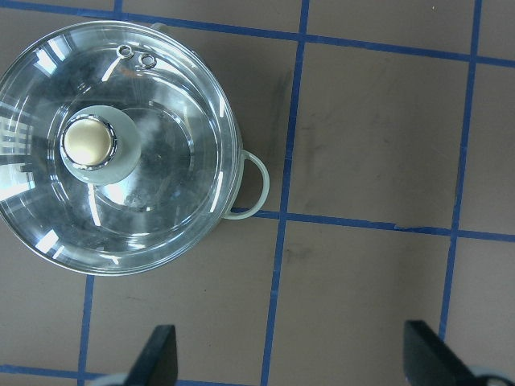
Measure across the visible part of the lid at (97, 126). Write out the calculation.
Real size ≈ 24.0 cm
Edge pixels: (47, 34), (171, 261)
Apparent size = √((171 − 47)² + (261 − 34)²) = 259 px
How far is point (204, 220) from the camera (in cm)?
36.3
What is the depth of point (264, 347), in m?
0.504
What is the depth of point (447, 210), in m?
0.509
